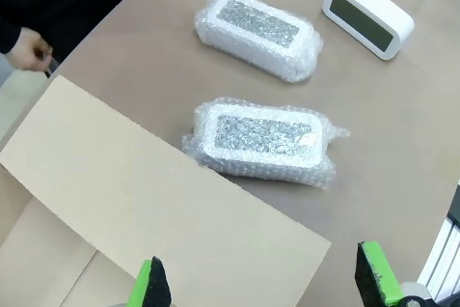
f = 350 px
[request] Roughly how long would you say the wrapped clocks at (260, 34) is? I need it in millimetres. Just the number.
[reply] 183
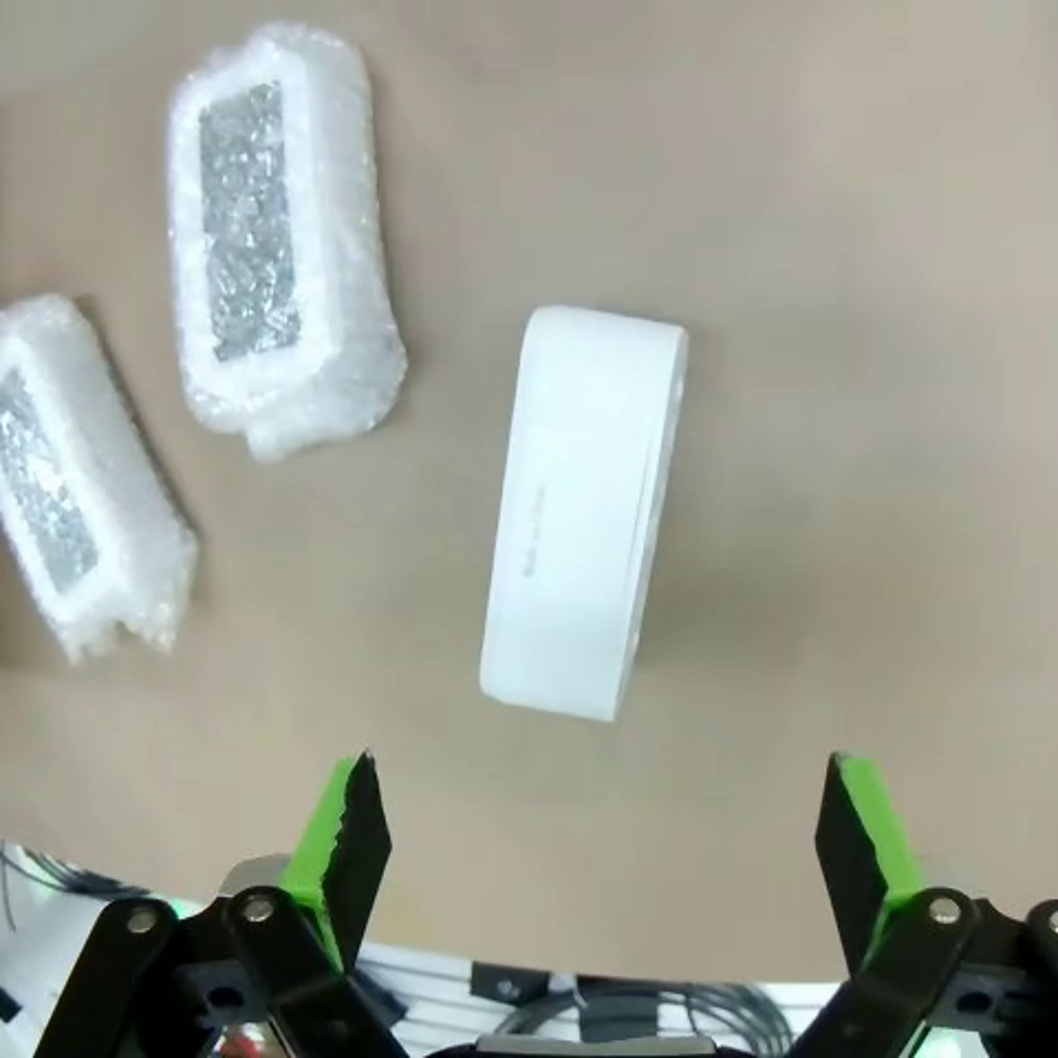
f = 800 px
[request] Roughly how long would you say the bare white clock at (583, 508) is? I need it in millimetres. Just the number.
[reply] 129
